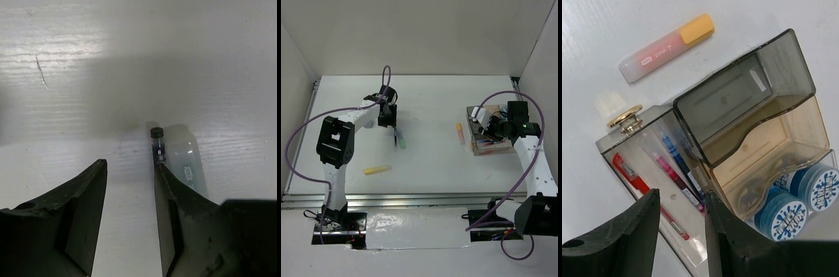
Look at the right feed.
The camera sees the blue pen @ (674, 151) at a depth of 318 millimetres.
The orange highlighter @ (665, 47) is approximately 25 millimetres in width.
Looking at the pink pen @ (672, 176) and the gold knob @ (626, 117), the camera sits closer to the gold knob.
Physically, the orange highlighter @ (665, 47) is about 116 millimetres in length.
